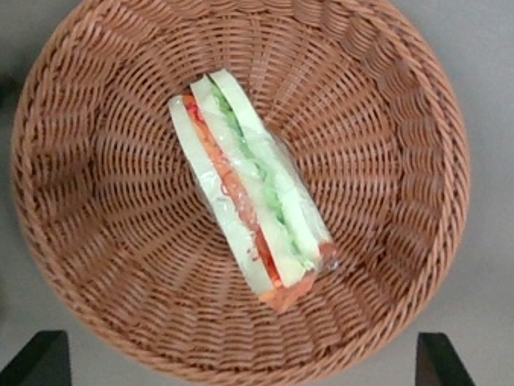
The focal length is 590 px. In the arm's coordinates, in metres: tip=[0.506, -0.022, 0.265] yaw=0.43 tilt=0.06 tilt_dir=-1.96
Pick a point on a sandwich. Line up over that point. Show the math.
Sandwich: at (250, 190)
Spot straight below the gripper: (281, 180)
Gap right in the image ≈ -0.018 m
Gap up in the image ≈ -0.006 m
Image right, in the arm's axes = (cos(yaw), sin(yaw)) = (cos(0.43), sin(0.43)) = (0.909, 0.417)
Image up, in the arm's axes = (-sin(yaw), cos(yaw)) = (-0.417, 0.909)
Move = gap right × image right + gap up × image up = -0.018 × (0.909, 0.417) + (-0.006) × (-0.417, 0.909) = (-0.014, -0.013) m
Goal = tip + move = (0.506, -0.022) + (-0.014, -0.013) = (0.492, -0.035) m
Length of the move = √((-0.014)² + (-0.013)²) = 0.019 m
Lined up before moving (within 0.02 m)? 0.019 < 0.02, so yes
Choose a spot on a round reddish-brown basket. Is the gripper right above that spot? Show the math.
Round reddish-brown basket: at (104, 82)
Spot straight below the gripper: (281, 180)
Gap right in the image ≈ -0.124 m
Gap up in the image ≈ 0.050 m
Image right, in the arm's axes = (cos(yaw), sin(yaw)) = (cos(0.43), sin(0.43)) = (0.909, 0.417)
Image up, in the arm's axes = (-sin(yaw), cos(yaw)) = (-0.417, 0.909)
Move = gap right × image right + gap up × image up = -0.124 × (0.909, 0.417) + 0.050 × (-0.417, 0.909) = (-0.134, -0.006) m
Goal = tip + move = (0.506, -0.022) + (-0.134, -0.006) = (0.372, -0.028) m
Length of the move = √((-0.134)² + (-0.006)²) = 0.134 m
Lined up (within 0.02 m)? 0.134 ≥ 0.02, so no
